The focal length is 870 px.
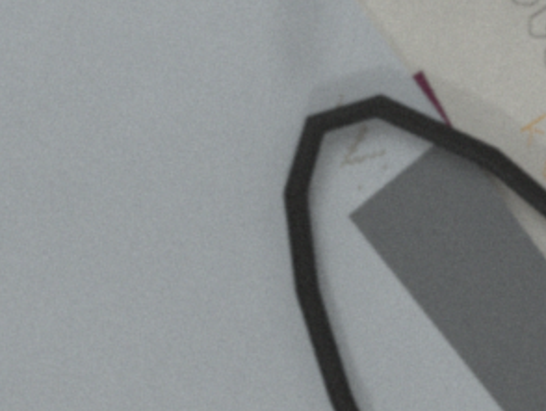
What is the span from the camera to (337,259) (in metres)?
0.161

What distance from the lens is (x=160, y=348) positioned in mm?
160

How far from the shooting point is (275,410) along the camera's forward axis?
164mm

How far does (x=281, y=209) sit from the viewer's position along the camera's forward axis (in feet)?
0.520

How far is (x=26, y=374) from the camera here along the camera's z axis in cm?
15.8

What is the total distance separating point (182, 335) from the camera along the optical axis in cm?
16.0

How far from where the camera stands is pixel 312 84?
0.511 feet
